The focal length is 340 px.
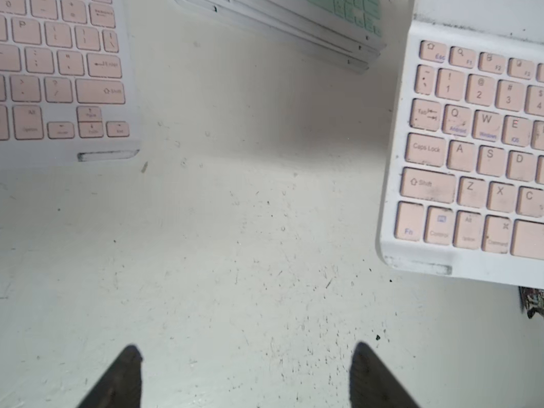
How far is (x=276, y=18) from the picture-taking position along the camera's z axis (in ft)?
0.97

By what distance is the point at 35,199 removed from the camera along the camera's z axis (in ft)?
0.58

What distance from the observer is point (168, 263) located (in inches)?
8.99

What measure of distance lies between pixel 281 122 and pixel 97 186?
0.17 metres

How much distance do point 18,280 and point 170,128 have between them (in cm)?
12.3

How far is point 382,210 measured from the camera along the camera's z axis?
18.1 centimetres

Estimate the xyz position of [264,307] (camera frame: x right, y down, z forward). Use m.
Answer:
(-0.007, 0.072, 0.274)

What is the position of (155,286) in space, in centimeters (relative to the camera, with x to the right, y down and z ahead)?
(-7.5, 4.8, 22.2)

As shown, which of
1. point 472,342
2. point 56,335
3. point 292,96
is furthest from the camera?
point 472,342

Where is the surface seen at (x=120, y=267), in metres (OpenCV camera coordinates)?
(-0.092, 0.035, 0.208)

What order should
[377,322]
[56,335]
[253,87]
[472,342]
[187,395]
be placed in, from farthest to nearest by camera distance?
[472,342] > [377,322] > [253,87] > [187,395] > [56,335]

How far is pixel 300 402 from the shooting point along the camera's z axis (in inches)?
11.23

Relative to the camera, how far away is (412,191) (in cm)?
18.1

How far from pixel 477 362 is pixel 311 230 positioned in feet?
1.00

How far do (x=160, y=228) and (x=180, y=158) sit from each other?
0.158 ft

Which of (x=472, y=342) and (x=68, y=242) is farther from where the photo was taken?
(x=472, y=342)

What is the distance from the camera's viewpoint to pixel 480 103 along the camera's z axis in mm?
186

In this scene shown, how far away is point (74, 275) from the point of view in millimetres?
189

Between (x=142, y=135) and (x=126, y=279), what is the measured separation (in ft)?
0.28

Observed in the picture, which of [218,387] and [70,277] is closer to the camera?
[70,277]

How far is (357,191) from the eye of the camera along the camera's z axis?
1.197 feet

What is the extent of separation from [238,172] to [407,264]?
13.9 cm

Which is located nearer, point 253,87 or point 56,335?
point 56,335
